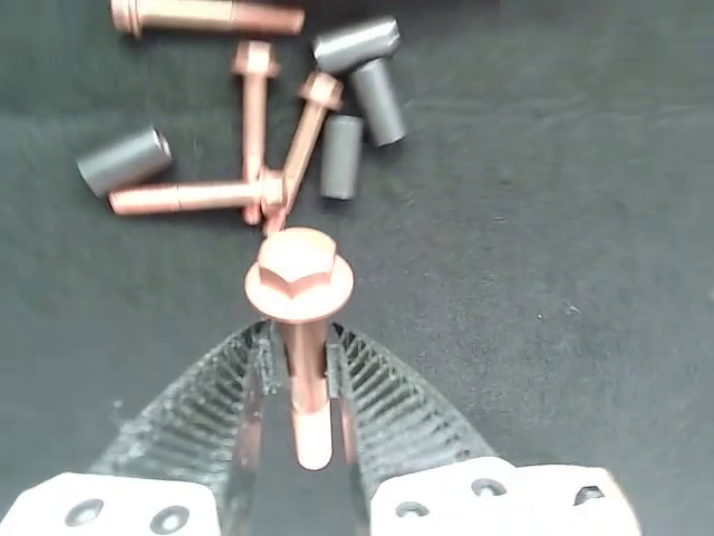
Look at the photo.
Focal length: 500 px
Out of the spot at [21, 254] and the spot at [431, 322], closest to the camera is the spot at [21, 254].
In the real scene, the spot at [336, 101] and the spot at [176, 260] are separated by ten centimetres, point to point.
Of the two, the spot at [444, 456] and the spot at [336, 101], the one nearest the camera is the spot at [444, 456].
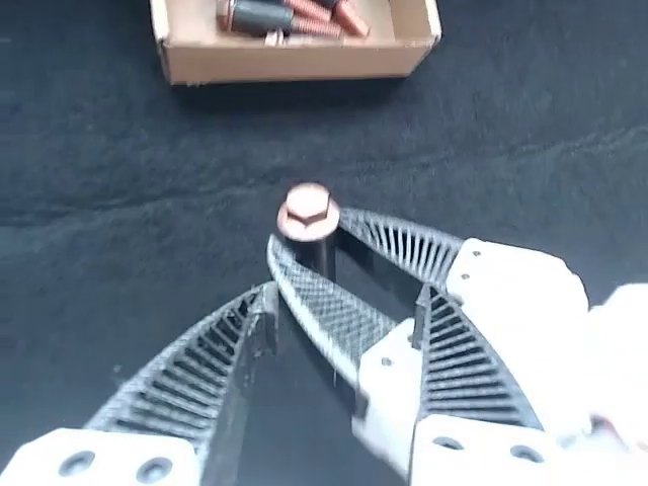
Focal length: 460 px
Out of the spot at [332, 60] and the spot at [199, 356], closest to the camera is the spot at [199, 356].
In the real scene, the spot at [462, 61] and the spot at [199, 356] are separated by twenty-five centimetres, point to point.
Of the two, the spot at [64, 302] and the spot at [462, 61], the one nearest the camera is the spot at [64, 302].
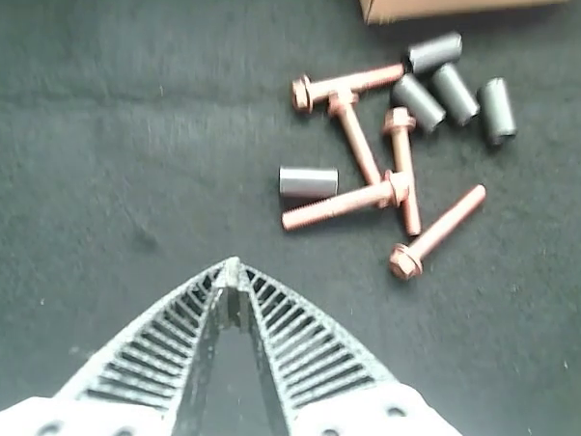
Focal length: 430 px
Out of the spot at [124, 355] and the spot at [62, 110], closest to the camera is the spot at [124, 355].
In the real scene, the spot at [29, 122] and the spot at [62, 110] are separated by two centimetres, point to point.
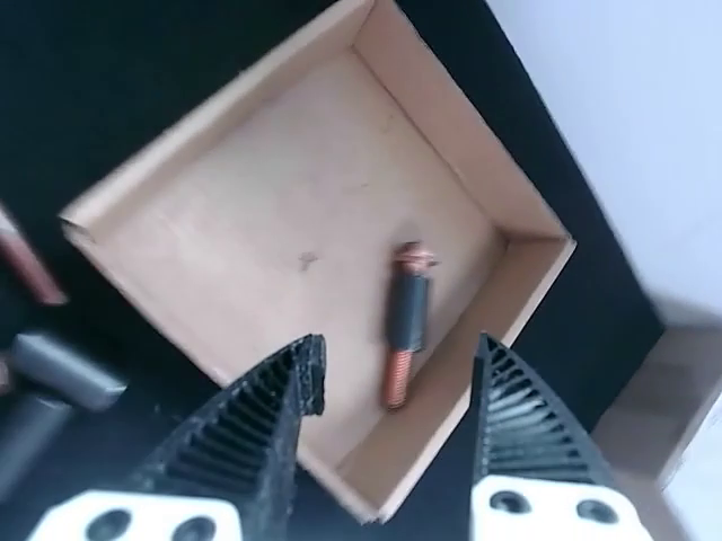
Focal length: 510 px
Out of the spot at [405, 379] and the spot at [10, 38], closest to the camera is the spot at [10, 38].
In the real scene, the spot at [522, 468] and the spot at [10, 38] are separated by twenty-three centimetres, point to point.
